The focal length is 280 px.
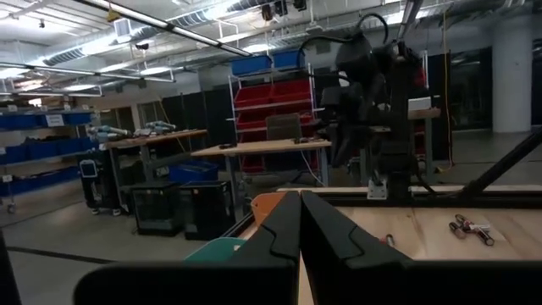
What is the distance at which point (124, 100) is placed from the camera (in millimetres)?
5167

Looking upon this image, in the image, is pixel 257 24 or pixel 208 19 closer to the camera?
pixel 208 19

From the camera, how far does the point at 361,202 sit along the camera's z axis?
0.737m

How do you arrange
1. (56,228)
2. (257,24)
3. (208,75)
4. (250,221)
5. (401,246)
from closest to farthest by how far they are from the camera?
(401,246) → (250,221) → (56,228) → (257,24) → (208,75)

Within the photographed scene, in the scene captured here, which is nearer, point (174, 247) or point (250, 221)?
point (250, 221)

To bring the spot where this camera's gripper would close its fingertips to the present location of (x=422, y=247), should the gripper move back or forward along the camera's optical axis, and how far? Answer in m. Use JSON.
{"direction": "forward", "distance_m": 0.391}

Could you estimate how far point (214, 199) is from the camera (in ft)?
8.531

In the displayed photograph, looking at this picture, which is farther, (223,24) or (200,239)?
(223,24)

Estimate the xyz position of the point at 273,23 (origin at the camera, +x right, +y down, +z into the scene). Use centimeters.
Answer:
(1.8, -218.2, 452.8)

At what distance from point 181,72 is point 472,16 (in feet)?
16.889

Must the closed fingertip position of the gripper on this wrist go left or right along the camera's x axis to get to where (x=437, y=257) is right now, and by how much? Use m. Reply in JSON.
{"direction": "right", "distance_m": 0.271}

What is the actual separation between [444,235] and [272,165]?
3.111 meters

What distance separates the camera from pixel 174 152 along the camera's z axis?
3974 millimetres

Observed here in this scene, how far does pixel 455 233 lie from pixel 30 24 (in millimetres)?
5600

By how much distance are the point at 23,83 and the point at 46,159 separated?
2.023 meters

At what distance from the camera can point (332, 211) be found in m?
0.083

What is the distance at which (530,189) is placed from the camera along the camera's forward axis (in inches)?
26.30

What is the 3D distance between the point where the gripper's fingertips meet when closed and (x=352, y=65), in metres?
0.422

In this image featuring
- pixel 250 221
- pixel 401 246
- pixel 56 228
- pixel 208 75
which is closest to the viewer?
pixel 401 246

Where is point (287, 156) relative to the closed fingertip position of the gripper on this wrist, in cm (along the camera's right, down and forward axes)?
(17.8, -0.3, 343.5)

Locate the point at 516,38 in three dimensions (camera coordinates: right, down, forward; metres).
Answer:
(3.938, -1.885, 4.399)

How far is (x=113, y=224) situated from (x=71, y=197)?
5.939 feet

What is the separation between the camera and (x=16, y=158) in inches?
152.34

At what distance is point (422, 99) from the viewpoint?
8.314 ft

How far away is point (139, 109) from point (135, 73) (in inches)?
27.01

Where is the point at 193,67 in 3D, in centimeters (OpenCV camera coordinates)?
(-149.2, -164.9, 514.4)

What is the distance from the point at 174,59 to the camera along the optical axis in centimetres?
507.9
